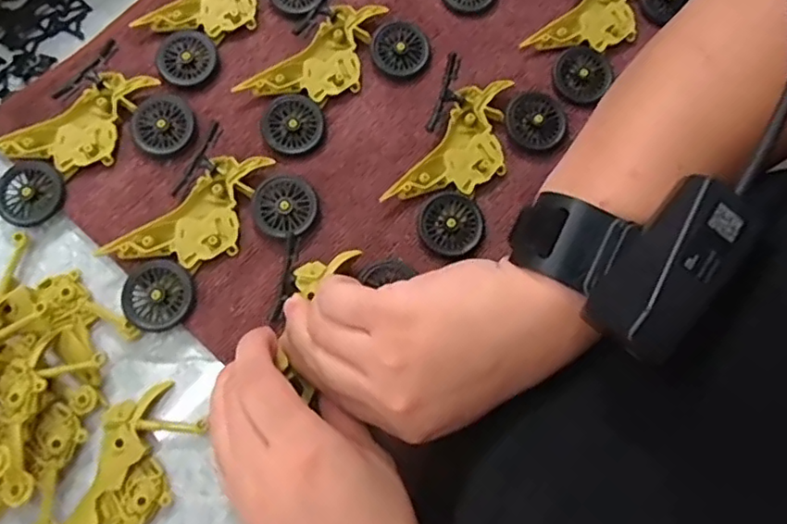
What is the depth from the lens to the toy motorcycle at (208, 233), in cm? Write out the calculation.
Edge pixels: (130, 321), (312, 190)
Actual size parallel to the image plane: about 12.7 cm
Size in pixels = sqrt((312 - 130)^2 + (321 - 190)^2) = 224 px
Focal length: about 600 px
Distance = focal length * actual size / size in pixels = 600 * 12.7 / 224 = 34.0 cm
